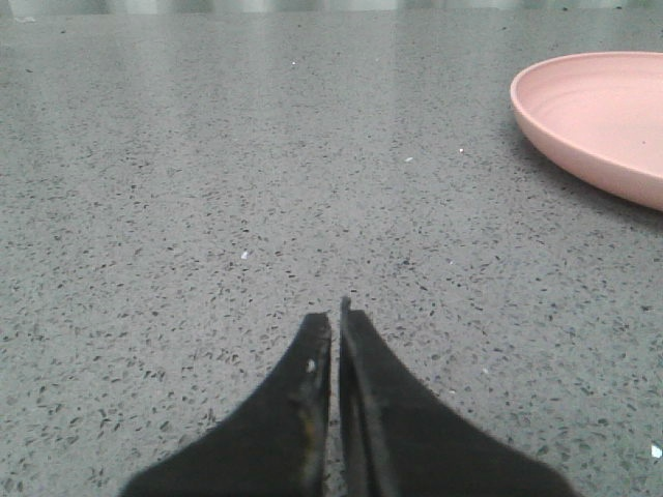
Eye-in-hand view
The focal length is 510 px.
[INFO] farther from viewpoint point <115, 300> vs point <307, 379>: point <115, 300>
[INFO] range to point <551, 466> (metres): 0.14
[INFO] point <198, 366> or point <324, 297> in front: point <198, 366>
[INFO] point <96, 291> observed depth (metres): 0.20
